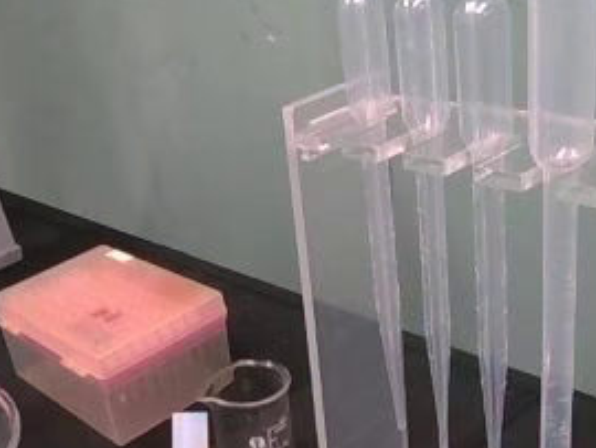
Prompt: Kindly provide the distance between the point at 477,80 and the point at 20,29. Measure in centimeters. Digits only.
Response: 110.2

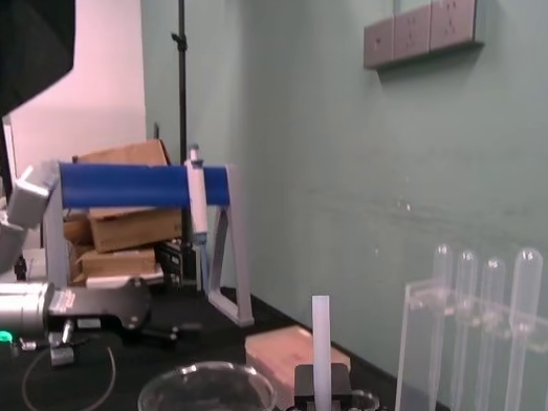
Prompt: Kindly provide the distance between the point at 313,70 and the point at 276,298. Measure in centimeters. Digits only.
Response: 69.3

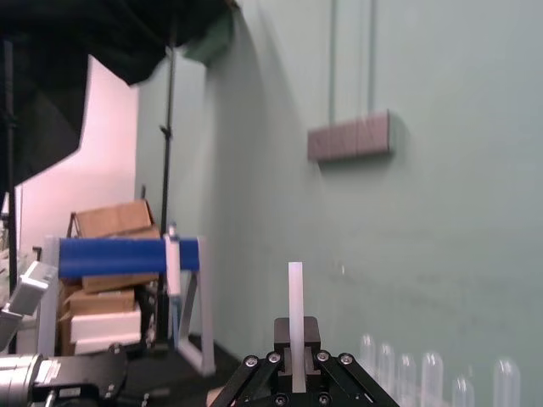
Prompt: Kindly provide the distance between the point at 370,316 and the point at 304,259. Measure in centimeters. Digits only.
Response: 26.0

